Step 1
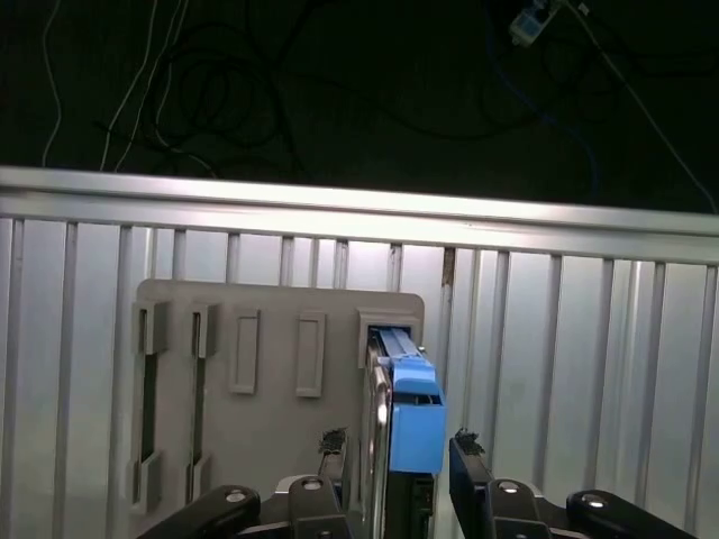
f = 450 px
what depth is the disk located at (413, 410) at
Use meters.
Roughly 0.170 meters.
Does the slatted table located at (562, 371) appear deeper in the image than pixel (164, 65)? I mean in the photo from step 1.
no
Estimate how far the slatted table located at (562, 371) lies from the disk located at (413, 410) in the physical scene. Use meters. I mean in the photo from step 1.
The distance is about 0.208 meters.
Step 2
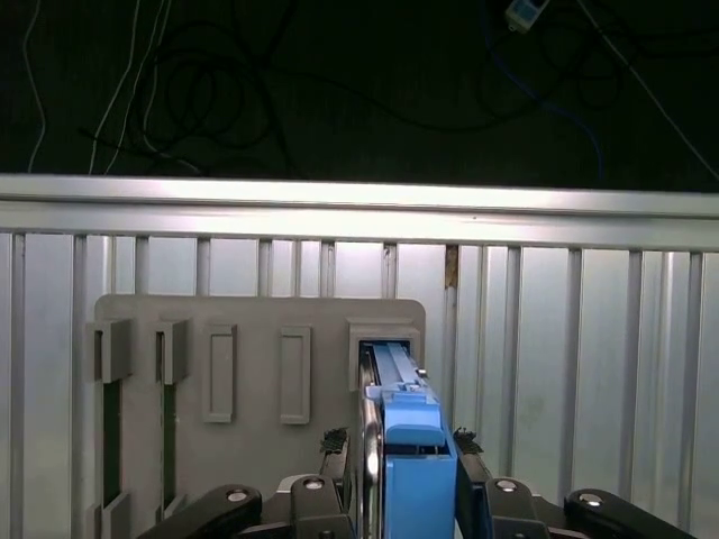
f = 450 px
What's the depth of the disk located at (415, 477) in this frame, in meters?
The depth is 0.123 meters.
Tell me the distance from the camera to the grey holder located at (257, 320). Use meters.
Close to 0.275 meters.
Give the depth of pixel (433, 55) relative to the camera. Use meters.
Looks like 1.082 meters.
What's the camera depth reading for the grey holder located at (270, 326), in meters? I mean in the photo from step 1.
It's about 0.317 meters away.
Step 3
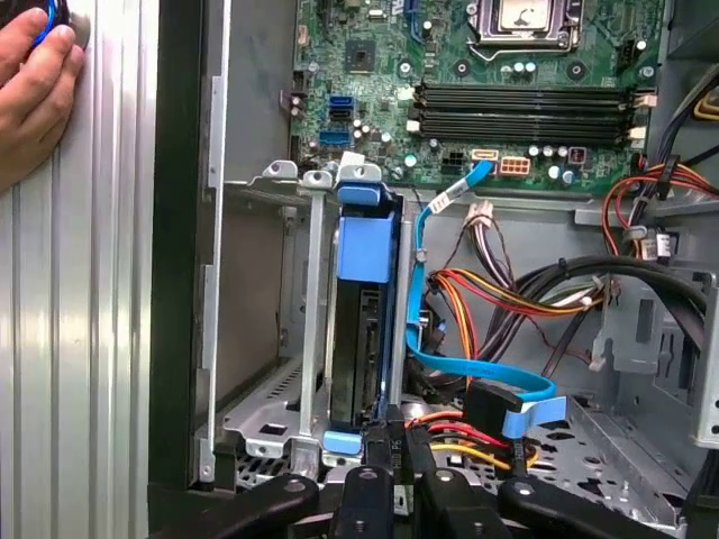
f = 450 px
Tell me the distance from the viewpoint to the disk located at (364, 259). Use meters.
About 0.187 meters.
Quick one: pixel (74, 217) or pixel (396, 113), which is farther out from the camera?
My answer is pixel (74, 217).
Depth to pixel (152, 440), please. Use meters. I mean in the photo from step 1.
It's roughly 0.317 meters from the lens.
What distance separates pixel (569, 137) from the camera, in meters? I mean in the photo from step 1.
The depth is 1.138 meters.
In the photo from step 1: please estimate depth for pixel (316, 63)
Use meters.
Roughly 1.128 meters from the viewpoint.
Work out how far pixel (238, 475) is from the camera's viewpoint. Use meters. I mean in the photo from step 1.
The depth is 0.322 meters.
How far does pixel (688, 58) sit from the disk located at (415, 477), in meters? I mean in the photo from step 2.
~1.384 meters
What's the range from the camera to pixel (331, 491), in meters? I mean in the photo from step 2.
It's roughly 0.103 meters from the lens.
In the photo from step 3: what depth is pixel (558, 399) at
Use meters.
It's about 0.145 meters away.
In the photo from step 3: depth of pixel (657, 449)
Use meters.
That's 0.257 meters.
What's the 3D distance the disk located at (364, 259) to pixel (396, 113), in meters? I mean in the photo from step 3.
Straight line: 0.173 meters.
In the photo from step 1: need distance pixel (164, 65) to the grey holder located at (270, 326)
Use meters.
~1.104 meters
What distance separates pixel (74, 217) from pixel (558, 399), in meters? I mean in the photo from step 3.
I'd say 0.403 meters.
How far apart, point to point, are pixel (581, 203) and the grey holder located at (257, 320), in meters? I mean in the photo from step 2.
0.217 meters
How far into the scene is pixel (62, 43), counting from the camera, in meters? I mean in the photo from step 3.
Close to 0.340 meters.
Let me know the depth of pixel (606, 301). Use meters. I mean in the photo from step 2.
Looks like 0.286 meters.
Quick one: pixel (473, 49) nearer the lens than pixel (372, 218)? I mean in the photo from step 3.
no
